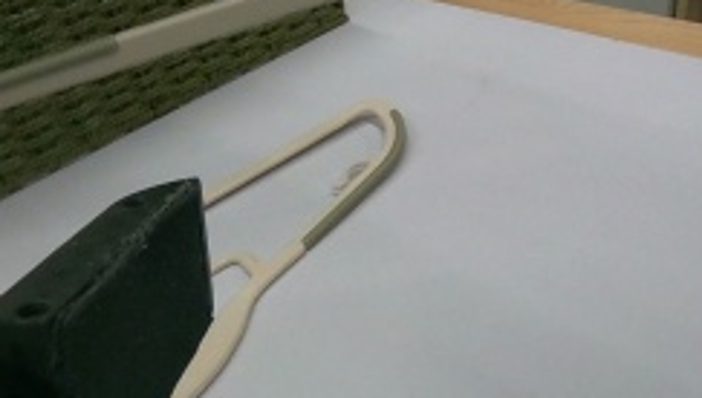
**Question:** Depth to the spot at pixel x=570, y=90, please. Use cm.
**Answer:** approx. 39.0 centimeters

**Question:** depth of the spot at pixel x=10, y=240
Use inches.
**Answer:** approx. 15.0 inches

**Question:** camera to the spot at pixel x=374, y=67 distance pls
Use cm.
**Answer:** approx. 46.6 centimeters

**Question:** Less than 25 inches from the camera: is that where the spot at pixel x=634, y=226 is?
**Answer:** yes

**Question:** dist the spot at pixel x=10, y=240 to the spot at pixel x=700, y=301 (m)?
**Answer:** approx. 0.362 meters

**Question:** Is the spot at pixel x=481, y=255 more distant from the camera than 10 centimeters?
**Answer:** yes

